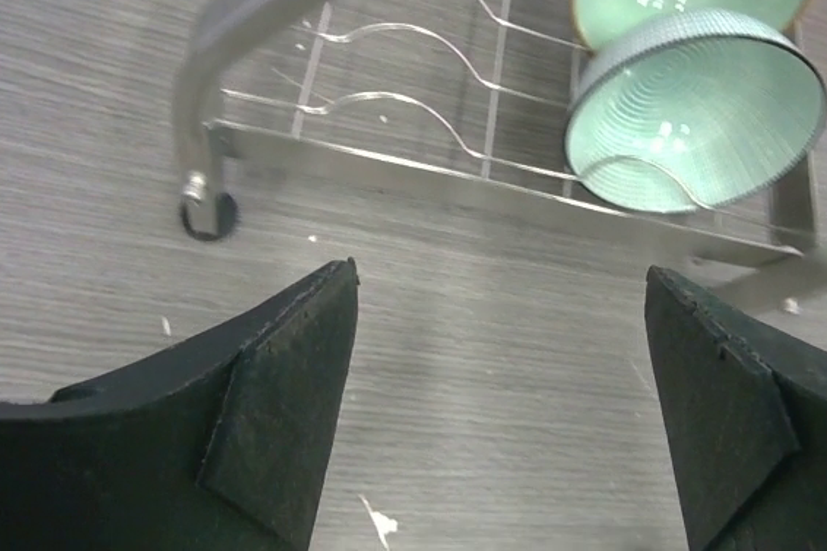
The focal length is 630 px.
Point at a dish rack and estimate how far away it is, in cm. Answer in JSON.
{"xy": [392, 84], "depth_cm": 33.2}
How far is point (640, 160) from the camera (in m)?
0.303
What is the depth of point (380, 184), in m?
0.308
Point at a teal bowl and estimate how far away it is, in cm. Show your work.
Position in the image: (697, 97)
Edge pixels: (579, 177), (798, 51)
Apparent size = √((798 − 579)² + (177 − 51)²) = 253 px
Physical size ≈ 10.8 cm
Distance = focal length × physical size / apparent size = 630 × 10.8 / 253 = 26.9 cm
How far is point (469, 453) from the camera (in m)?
0.284
